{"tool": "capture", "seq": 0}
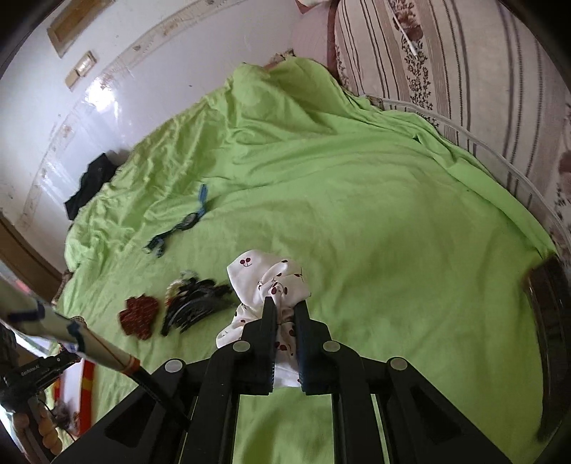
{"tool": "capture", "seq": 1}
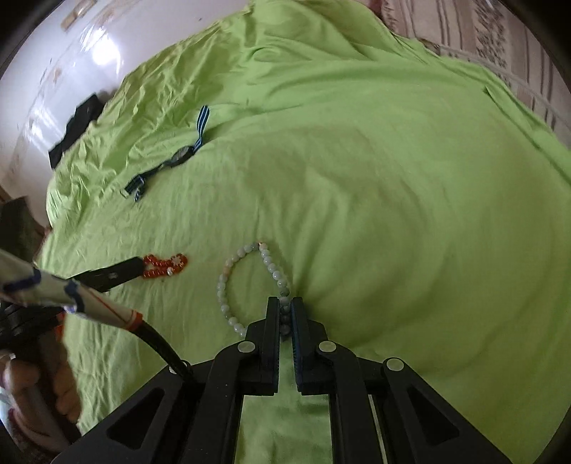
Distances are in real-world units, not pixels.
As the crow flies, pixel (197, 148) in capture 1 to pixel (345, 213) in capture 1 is 10.7 inches.
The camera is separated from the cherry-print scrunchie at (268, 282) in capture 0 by 5.1 inches.
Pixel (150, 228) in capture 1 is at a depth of 9.2 inches.
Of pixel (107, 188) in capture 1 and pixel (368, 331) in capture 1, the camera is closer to pixel (368, 331) in capture 1.
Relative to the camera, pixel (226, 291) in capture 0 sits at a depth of 9.5 inches.
